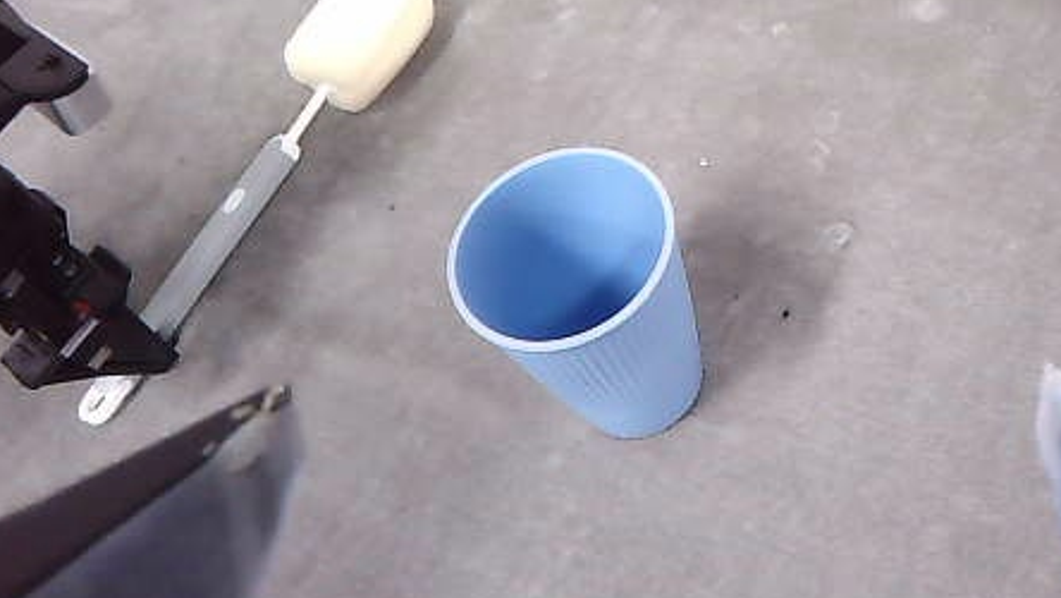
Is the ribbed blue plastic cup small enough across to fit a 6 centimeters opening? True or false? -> false
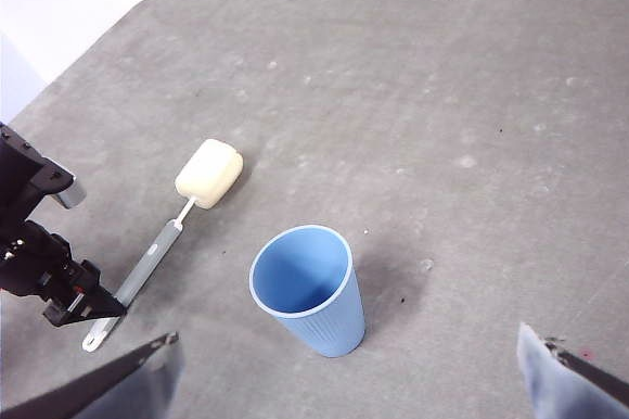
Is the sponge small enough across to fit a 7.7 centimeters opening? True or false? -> true
